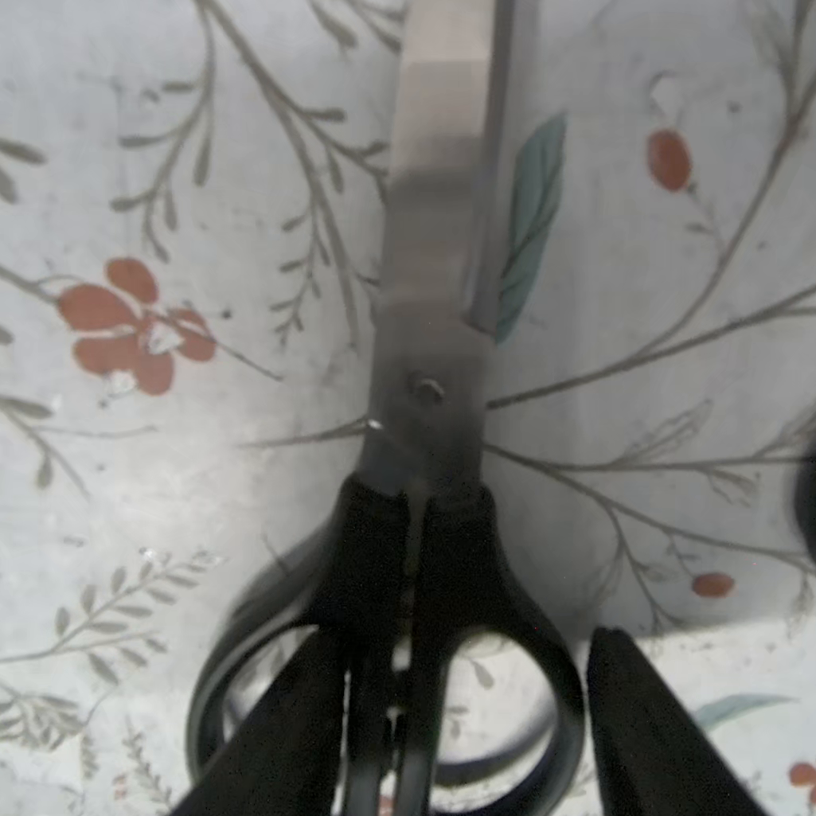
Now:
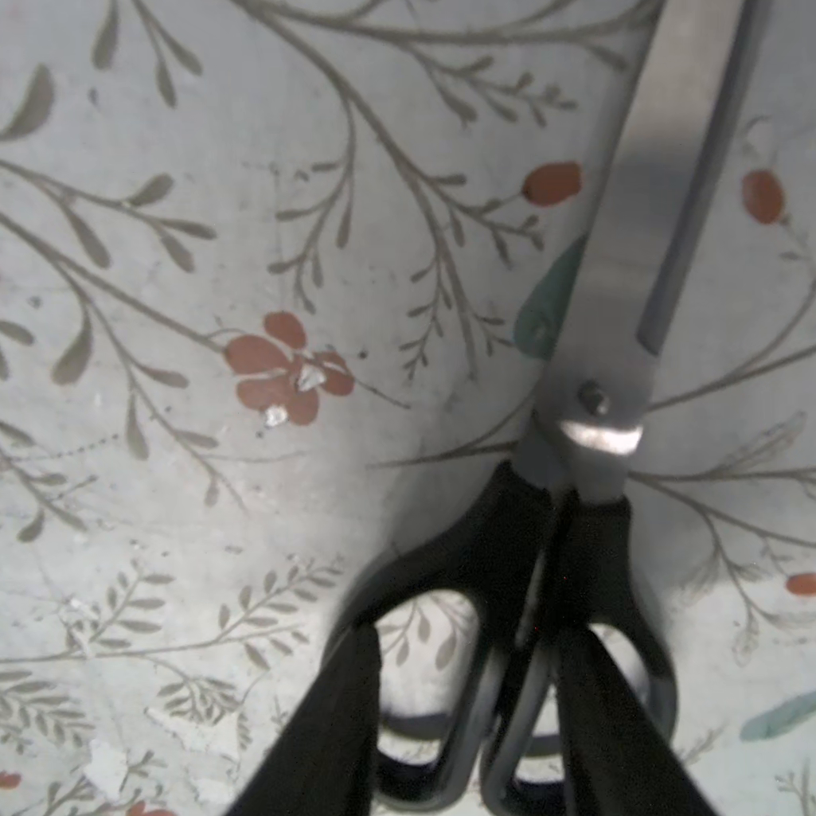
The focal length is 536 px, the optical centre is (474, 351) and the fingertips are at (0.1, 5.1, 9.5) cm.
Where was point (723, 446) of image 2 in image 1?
[628, 433]
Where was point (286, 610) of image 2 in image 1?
[138, 613]
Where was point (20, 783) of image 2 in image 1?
out of view
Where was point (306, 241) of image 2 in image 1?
[156, 175]
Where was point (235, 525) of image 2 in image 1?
[74, 511]
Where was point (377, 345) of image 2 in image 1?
[244, 303]
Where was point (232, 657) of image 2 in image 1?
[74, 670]
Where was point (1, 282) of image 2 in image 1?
out of view
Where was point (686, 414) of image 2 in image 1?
[589, 397]
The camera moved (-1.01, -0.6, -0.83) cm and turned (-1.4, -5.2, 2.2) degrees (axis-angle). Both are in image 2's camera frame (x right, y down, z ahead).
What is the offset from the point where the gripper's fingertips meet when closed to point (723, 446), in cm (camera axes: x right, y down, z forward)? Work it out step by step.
Same point in image 1: (628, 433)
Lens distortion: small
With the camera's turn undone = (628, 433) rotated by (1.4, 5.2, -2.2) degrees = (685, 415)
Disparity in x = 685 - 723 = -38 px
Pixels from centre = 685 - 474 = 211 px
Depth = (focal length * move right - pixels from centre * move ahead) / disparity = (536 * (-1.01) - 211 * (-0.83)) / (-38) = (-541.36 - (-175.13)) / (-38) = -366.23 / (-38) = 9.6 cm
Right of the camera = (x - centre x) * depth / focal length = (723 - 474) * 9.6 / 536 = 4.5 cm
Down from the camera = (y - centre y) * depth / focal length = (446 - 351) * 9.6 / 536 = 1.7 cm
From the fingertips = (right, down, depth) - fingertips = (4.5, 1.7, 9.6) - (0.1, 5.1, 9.5) = (4.4, -3.4, 0.1) cm
Between the fingers? no
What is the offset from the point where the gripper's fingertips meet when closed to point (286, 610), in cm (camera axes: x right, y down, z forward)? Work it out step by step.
Same point in image 1: (138, 613)
Lens distortion: small
With the camera's turn undone = (138, 613) rotated by (1.4, 5.2, -2.2) degrees = (215, 596)
Disparity in x = 215 - 286 = -71 px
Pixels from centre = 215 - 474 = -259 px
Depth = (focal length * move right - pixels from centre * move ahead) / disparity = (536 * (-1.01) - (-259) * (-0.83)) / (-71) = (-541.36 - 214.97) / (-71) = -756.33 / (-71) = 10.7 cm
Right of the camera ≈ -3.7 cm
Down from the camera ≈ 4.8 cm
From the fingertips = (right, down, depth) - fingertips = (-3.7, 4.8, 10.7) - (0.1, 5.1, 9.5) = (-3.8, -0.3, 1.2) cm
Between the fingers? maybe
